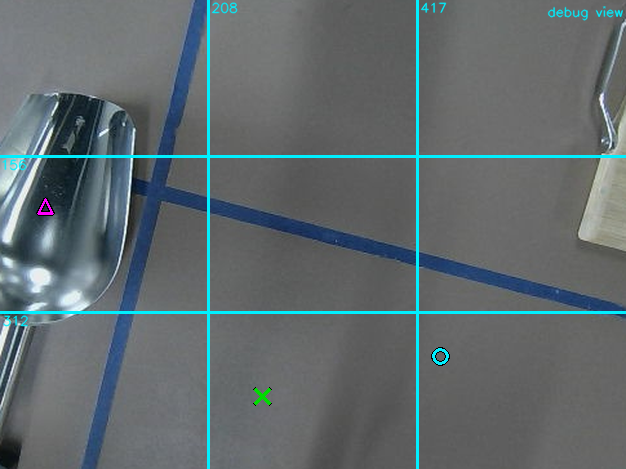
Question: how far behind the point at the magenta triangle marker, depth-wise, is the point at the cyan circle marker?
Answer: Roughly 5.9 cm farther from the camera.

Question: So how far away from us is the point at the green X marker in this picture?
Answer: About 42.0 cm.

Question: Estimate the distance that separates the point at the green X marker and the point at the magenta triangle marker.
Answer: I get 19.1 cm.

